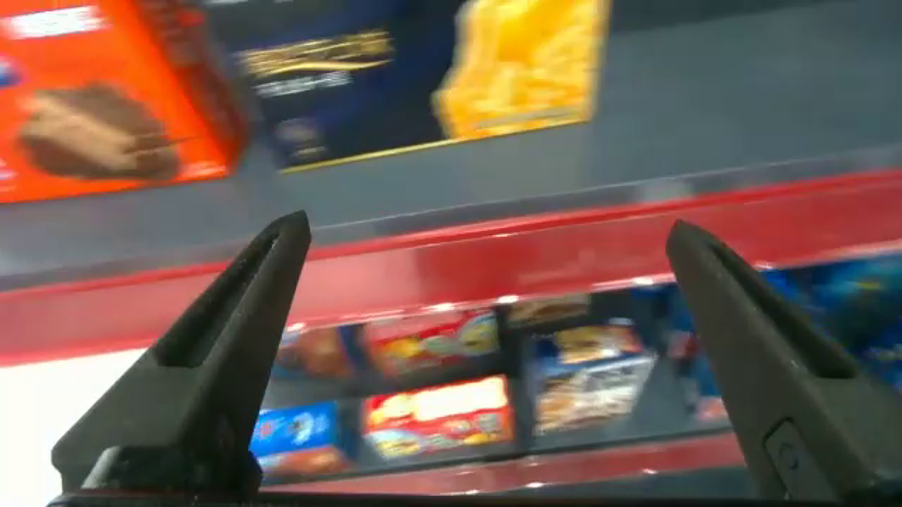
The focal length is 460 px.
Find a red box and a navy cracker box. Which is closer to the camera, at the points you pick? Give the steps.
Red box: at (448, 416), depth ≈ 45.5 cm
Navy cracker box: at (384, 76), depth ≈ 19.7 cm
Comparison: 19.7 < 45.5
Closer to the camera: navy cracker box
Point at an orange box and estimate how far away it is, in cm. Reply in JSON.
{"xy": [120, 120], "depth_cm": 20.6}
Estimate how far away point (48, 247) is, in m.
0.22
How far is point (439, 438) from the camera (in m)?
0.48
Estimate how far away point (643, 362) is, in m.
0.41
